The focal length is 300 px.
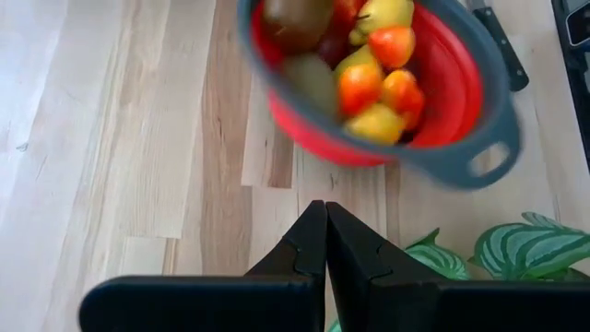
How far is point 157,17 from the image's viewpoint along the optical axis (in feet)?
0.96

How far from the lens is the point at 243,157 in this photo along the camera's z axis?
268 mm

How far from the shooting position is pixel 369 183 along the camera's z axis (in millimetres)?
277

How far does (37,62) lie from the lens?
0.26 meters

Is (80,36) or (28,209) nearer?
(28,209)

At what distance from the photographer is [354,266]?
0.224 ft

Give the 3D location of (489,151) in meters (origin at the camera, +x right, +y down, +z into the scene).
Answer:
(0.196, -0.018, 0.303)

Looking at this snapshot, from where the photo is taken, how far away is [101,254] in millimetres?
232

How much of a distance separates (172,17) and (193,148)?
14.0 centimetres

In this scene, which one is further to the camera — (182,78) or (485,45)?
(182,78)

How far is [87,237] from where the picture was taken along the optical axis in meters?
0.23

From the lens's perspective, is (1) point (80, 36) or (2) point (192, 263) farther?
(1) point (80, 36)

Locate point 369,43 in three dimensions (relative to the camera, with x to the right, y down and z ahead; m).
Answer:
(0.057, -0.100, 0.237)

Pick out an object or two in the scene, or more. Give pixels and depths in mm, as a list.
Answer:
- green striped plant (525, 249): 197 mm

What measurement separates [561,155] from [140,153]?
0.42m

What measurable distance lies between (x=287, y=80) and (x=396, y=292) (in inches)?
7.41

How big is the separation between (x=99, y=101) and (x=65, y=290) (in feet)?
0.52

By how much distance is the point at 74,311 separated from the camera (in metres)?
0.22
